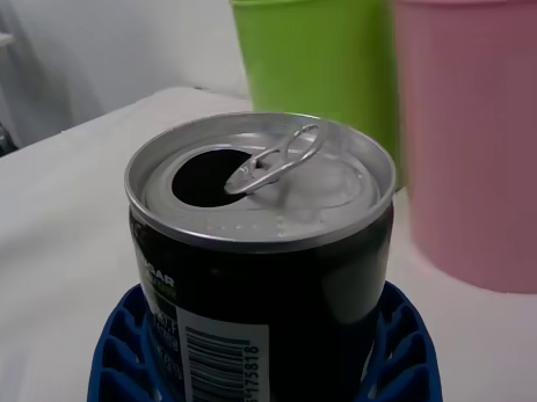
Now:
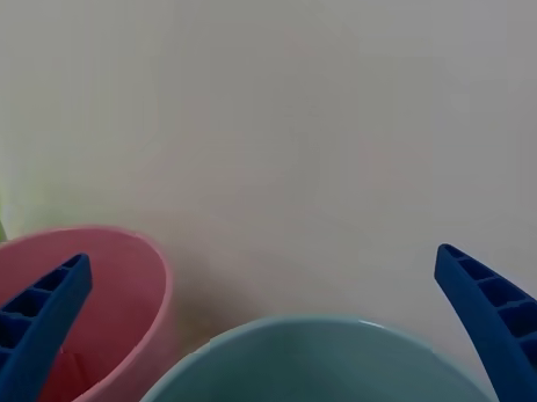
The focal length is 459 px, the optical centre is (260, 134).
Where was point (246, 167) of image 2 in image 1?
out of view
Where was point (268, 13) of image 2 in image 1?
out of view
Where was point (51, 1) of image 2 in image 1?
out of view
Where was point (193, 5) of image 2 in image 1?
out of view
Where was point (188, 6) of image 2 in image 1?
out of view
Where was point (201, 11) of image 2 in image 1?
out of view
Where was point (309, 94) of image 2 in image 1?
out of view
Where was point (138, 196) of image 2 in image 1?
out of view
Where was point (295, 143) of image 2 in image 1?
out of view
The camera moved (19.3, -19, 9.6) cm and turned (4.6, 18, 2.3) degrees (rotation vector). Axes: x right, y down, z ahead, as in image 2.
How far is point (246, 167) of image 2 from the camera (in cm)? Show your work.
Match in image 1: out of view, so can't triangulate
Estimated depth ≈ 30.4 cm
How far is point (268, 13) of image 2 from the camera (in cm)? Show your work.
Match in image 1: out of view, so can't triangulate
Estimated depth ≈ 25.5 cm
